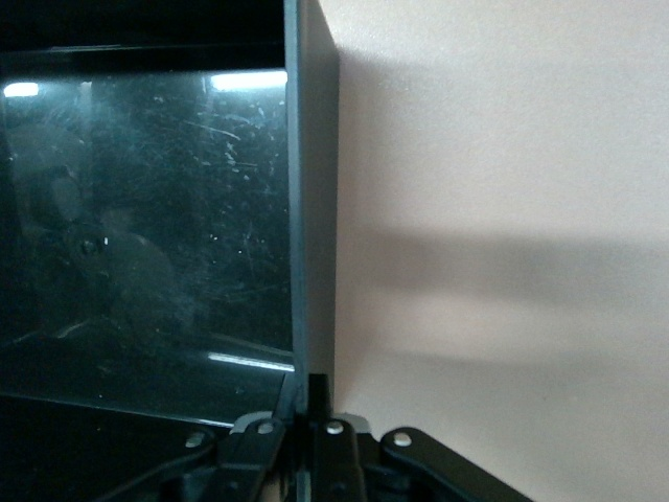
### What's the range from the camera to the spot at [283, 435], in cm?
Approximately 11.6 centimeters

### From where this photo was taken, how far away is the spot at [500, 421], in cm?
Approximately 22.2 centimeters

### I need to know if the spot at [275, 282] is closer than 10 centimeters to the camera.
No

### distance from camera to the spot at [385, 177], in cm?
Approximately 20.7 centimeters

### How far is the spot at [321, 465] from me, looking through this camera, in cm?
Approximately 9.5 centimeters

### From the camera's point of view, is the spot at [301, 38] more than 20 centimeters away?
No

